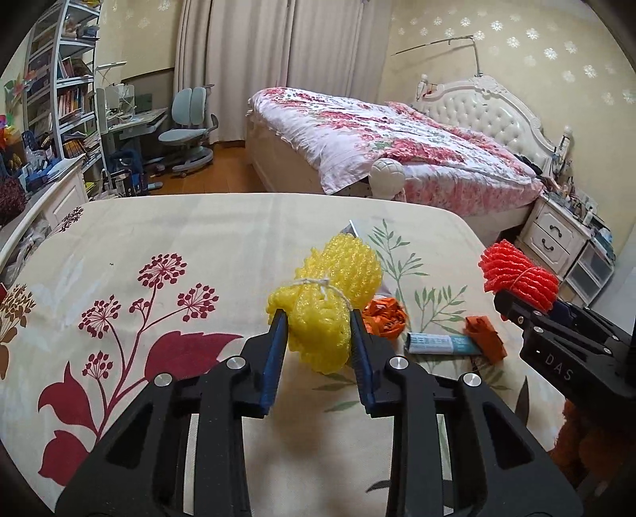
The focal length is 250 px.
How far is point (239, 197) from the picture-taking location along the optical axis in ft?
1.135

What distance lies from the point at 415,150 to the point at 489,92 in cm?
201.8

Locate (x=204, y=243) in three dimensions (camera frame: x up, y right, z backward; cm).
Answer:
(1.5, -13.1, -25.8)

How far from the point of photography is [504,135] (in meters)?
1.558

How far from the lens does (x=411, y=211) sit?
371mm

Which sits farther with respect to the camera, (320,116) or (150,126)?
(150,126)

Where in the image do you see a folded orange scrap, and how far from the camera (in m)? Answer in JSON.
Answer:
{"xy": [485, 338], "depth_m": 0.179}

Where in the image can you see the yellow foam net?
(324, 296)

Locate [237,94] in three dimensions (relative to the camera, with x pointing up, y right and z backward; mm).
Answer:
(1738, -873, -2098)

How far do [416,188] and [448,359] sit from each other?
0.587 meters

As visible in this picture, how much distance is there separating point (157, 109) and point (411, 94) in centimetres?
294.8

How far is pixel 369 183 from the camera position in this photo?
588mm

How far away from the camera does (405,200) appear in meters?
0.623

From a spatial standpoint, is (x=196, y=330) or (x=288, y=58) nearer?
(x=196, y=330)

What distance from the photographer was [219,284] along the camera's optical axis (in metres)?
0.217

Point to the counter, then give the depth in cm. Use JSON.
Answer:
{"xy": [159, 239], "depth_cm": 25.6}

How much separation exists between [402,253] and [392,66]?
349.5 centimetres

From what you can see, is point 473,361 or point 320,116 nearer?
point 473,361

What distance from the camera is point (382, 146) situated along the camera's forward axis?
644 mm

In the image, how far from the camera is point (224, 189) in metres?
1.685
